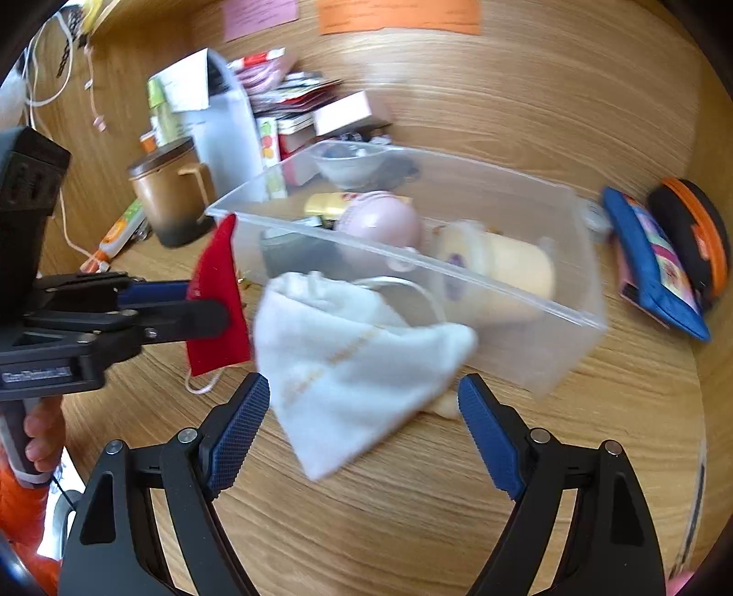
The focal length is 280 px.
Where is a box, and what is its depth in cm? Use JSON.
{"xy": [533, 355], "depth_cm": 12.8}
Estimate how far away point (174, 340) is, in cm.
10.6
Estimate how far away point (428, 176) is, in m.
0.24
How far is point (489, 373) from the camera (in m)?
0.16
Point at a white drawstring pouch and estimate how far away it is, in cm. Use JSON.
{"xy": [347, 371], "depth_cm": 13.0}
